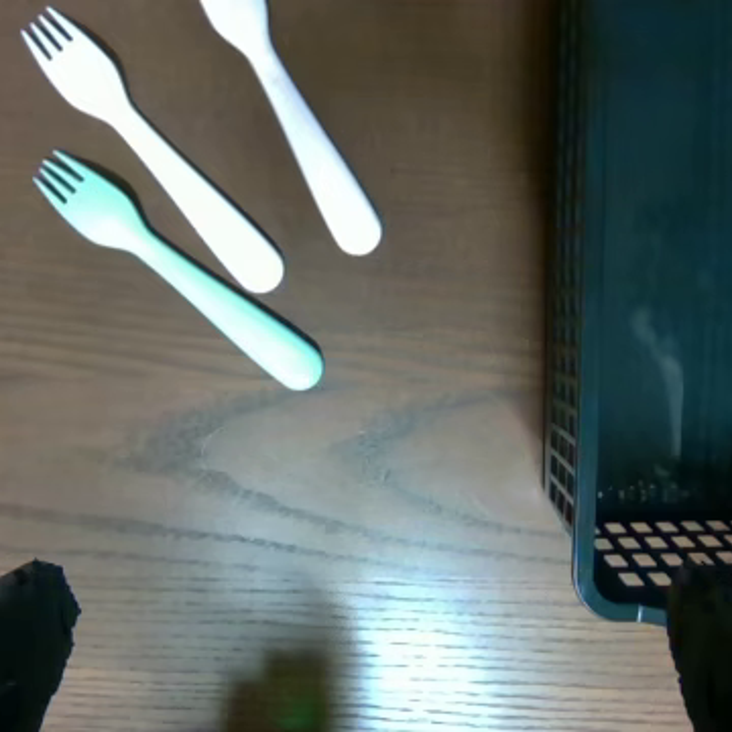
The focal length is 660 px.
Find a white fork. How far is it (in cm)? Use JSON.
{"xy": [80, 70], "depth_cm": 29.2}
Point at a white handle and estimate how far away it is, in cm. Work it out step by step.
Pixel: (232, 236)
Edges: (124, 114), (274, 285)
Span in the image = √((274 − 124)² + (285 − 114)²) = 227 px
True span ≈ 10.3 cm
Distance from the camera = focal length × true span / span in the image = 660 × 10.3 / 227 = 29.9 cm
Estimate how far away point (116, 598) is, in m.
0.322
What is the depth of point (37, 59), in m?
0.295
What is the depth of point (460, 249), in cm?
31.0
